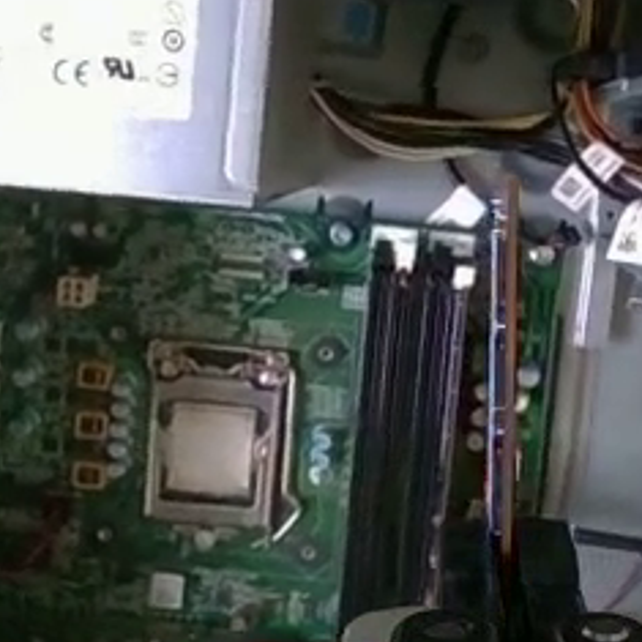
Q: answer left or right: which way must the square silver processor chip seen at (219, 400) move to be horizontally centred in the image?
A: right
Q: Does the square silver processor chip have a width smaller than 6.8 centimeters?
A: yes
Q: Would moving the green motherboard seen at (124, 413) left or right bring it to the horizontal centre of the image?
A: right
